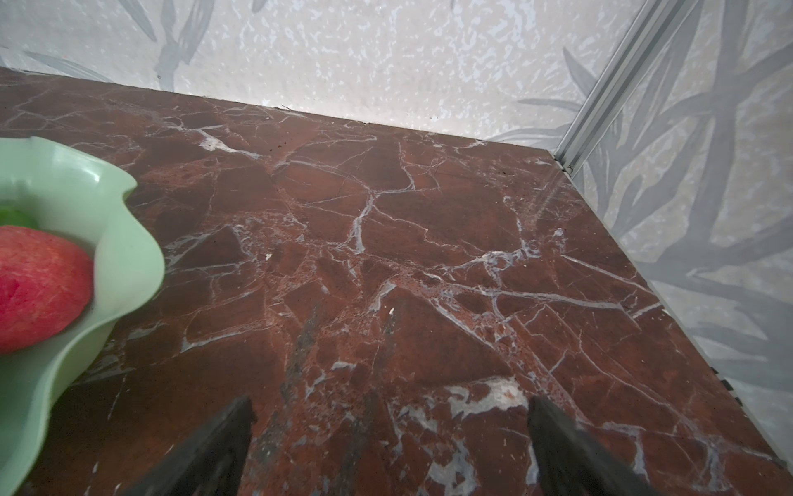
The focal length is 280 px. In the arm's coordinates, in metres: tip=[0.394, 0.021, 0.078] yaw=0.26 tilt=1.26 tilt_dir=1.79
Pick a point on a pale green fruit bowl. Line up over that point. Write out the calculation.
Pale green fruit bowl: pixel (64, 187)
Where the gripper would land: (364, 457)
Error right in the image: about -0.180 m
Error up in the image: about 0.106 m
Image right, in the arm's axes = (cos(yaw), sin(yaw)) = (cos(0.26), sin(0.26)) = (0.966, 0.257)
Image up, in the arm's axes = (-sin(yaw), cos(yaw)) = (-0.257, 0.966)
Move = error right * image right + error up * image up = -0.180 * (0.966, 0.257) + 0.106 * (-0.257, 0.966) = (-0.201, 0.056) m
Target = tip + move = (0.394, 0.021) + (-0.201, 0.056) = (0.193, 0.077) m
Length of the move = sqrt((-0.201)^2 + 0.056^2) = 0.209 m
Lined up before moving (within 0.02 m)? 0.209 >= 0.02, so no
